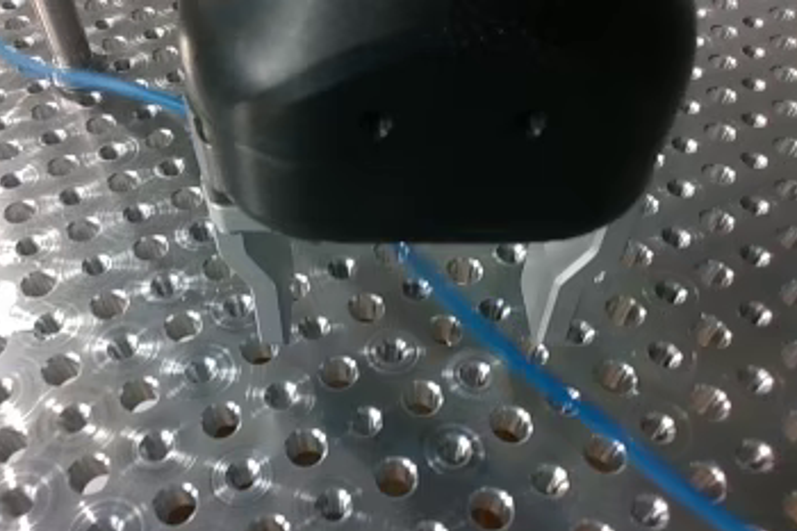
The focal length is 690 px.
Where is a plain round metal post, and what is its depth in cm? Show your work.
Location: (62, 35)
Opposite edges: (49, 38), (83, 25)
Span in pixels = sqrt((83 - 49)**2 + (38 - 25)**2) = 36 px
Actual span ~ 1.1 cm
Depth = focal length * actual span / span in pixels = 690 * 1.1 / 36 = 21.1 cm
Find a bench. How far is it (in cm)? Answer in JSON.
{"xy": [42, 434], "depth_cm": 15.1}
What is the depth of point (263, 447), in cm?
14.9
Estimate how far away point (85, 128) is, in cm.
21.3
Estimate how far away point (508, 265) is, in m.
0.180
